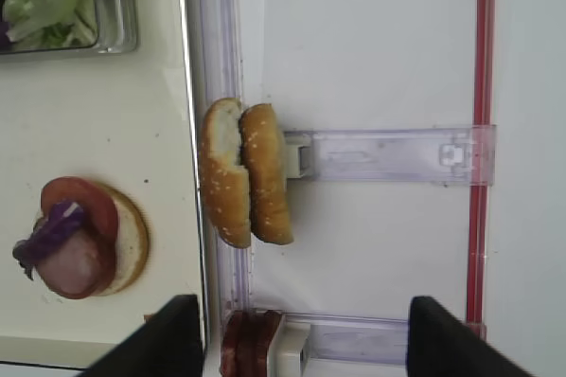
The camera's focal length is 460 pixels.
**left or right for the purple cabbage strip seen at (66, 218)**
Left

**In 3D, how far are the fingertips from the tomato slice seen at (80, 190)? Report lengths in centimetres.**
25.9 cm

**Am I to the right of the red strip seen at (485, 33), meaning I should slide left?**
No

